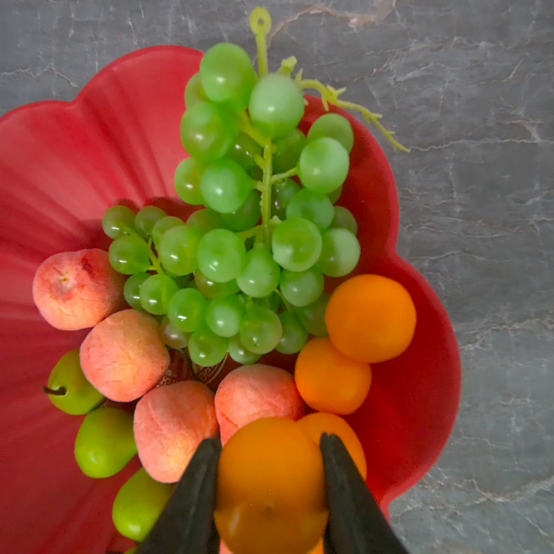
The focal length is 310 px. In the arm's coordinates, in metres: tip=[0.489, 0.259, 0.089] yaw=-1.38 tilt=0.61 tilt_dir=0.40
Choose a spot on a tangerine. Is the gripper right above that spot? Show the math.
Tangerine: at (269, 472)
Going straight down, the gripper lands at: (270, 453)
Gap right in the image ≈ 0.003 m
Gap up in the image ≈ 0.003 m
Image right, in the arm's axes = (cos(yaw), sin(yaw)) = (cos(-1.38), sin(-1.38)) = (0.190, -0.982)
Image up, in the arm's axes = (-sin(yaw), cos(yaw)) = (0.982, 0.190)
Move = gap right × image right + gap up × image up = 0.003 × (0.190, -0.982) + 0.003 × (0.982, 0.190) = (0.004, -0.002) m
Target = tip + move = (0.489, 0.259) + (0.004, -0.002) = (0.493, 0.257) m
Length of the move = √(0.004² + (-0.002)²) = 0.004 m
Lined up (within 0.02 m)? 0.004 < 0.02, so yes
